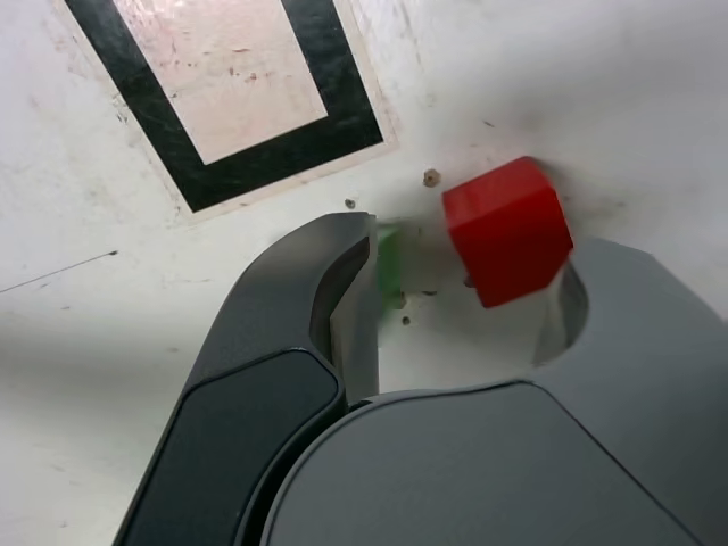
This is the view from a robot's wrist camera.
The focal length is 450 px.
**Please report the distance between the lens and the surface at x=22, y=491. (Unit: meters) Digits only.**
0.342

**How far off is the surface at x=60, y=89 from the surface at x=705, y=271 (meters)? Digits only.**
0.295

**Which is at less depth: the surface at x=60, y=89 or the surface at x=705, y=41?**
surface at x=705, y=41

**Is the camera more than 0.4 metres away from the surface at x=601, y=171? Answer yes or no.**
No.

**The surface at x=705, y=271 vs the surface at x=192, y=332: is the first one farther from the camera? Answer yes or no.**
No.

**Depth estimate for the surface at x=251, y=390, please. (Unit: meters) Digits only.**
0.071

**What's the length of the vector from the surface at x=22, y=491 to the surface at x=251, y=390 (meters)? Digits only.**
0.395

